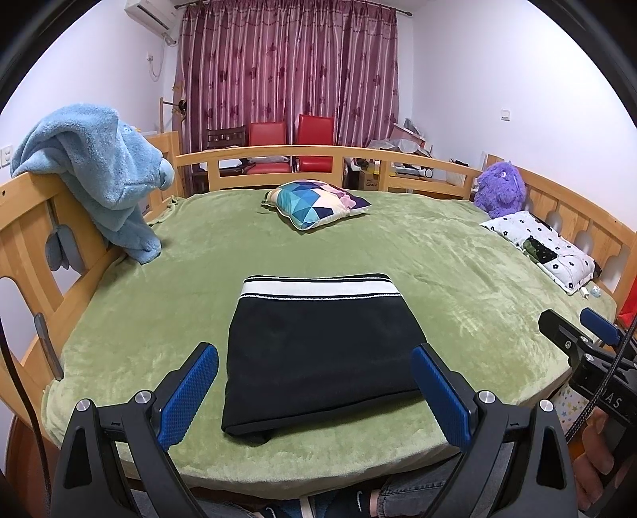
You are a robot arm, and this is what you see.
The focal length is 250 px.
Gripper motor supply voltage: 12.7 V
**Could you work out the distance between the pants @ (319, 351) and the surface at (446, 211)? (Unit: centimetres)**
~117.9 centimetres

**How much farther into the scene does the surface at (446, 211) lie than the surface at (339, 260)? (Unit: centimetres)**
~48.9 centimetres

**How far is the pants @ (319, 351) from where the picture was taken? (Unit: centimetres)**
~36.1 centimetres

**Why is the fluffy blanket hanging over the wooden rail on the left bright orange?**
It isn't orange; the fluffy blanket on the left rail is light blue.

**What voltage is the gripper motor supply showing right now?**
The gripper motor supply reads 12.7 V.

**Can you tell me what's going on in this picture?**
A gripper with blue pads is held over a bed with a green cover, where a folded black garment with a white stripe lies near a colorful pillow, with red chairs and patterned curtains in the background.

